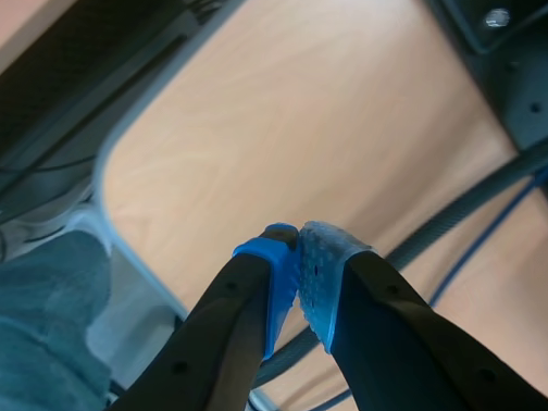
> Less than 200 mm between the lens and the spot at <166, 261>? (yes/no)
no
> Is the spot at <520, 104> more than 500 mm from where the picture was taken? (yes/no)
no
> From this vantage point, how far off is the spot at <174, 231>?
281 mm
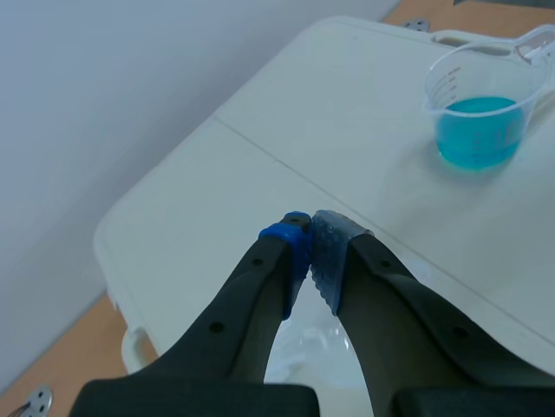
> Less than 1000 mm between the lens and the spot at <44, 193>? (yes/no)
yes
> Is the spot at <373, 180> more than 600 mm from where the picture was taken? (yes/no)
no
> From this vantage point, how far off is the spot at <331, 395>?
277 mm
